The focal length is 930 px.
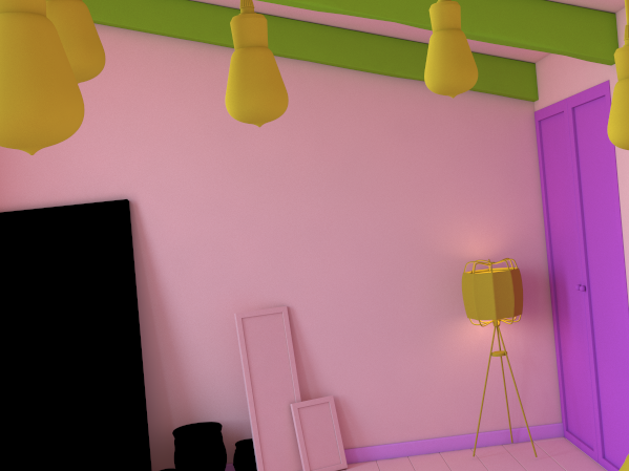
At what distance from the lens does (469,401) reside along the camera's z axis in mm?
7221

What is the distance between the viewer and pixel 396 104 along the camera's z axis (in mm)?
7164

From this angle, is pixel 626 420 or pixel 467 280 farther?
pixel 467 280

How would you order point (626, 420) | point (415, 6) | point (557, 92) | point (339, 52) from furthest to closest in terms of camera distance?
1. point (339, 52)
2. point (557, 92)
3. point (626, 420)
4. point (415, 6)

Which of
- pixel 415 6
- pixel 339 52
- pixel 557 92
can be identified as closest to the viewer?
pixel 415 6

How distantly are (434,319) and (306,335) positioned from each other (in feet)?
3.29

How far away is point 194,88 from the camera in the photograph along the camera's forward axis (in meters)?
7.11

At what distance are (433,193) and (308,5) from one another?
2320 mm

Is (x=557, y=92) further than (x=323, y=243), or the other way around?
(x=323, y=243)

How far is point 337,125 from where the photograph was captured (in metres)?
7.15

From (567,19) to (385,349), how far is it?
9.79 ft

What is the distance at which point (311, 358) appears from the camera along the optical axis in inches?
283

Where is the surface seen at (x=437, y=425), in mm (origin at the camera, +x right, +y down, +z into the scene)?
(963, 1490, 7215)

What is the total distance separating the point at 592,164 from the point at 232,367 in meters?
3.08

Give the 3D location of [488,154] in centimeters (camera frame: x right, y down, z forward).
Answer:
(136, -63, 719)

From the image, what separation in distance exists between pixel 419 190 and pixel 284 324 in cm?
147

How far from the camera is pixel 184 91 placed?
7.11 m

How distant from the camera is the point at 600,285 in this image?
6.09 metres

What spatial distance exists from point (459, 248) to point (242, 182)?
1750 mm

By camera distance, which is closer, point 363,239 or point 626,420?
point 626,420

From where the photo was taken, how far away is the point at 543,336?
23.7 feet

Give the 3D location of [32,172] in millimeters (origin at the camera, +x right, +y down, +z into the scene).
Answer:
(-2092, -465, 7085)

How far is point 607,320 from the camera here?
6010 millimetres
